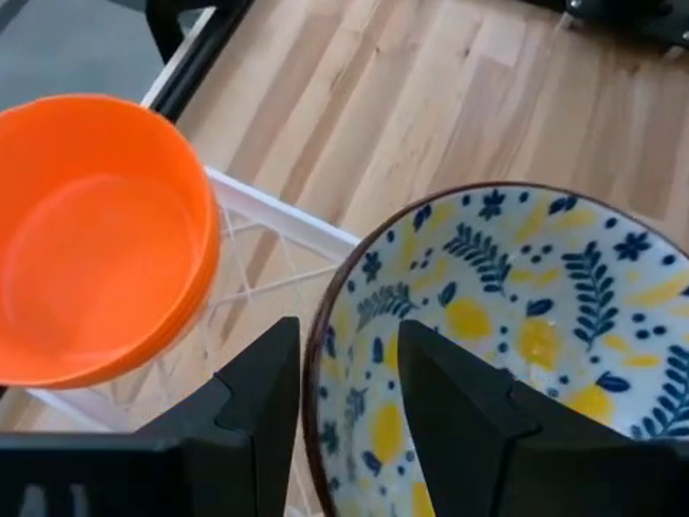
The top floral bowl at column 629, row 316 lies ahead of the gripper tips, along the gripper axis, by 0.046 m.
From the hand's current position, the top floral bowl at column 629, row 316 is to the right.
